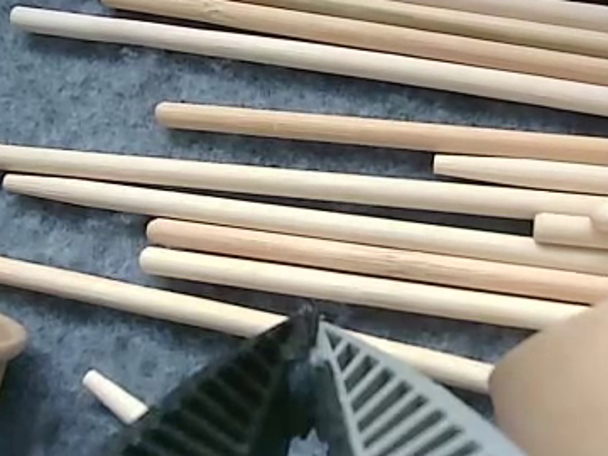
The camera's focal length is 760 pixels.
> From where this photo was taken, how far away is the pale wooden chopsticks at pixel (x=299, y=127) (metres)? Just the number.
0.160
> Can you estimate how far the spot at pixel (x=477, y=125) is from the pale wooden chopsticks at pixel (x=299, y=127) (metres)? Just the number.
0.037
> distance from camera to the spot at pixel (x=247, y=266) (metres)? Just the number.
0.154
> How far apart are the spot at pixel (x=247, y=266) and the spot at pixel (x=588, y=304) in real space, point to point (metres)? Just the number.
0.066
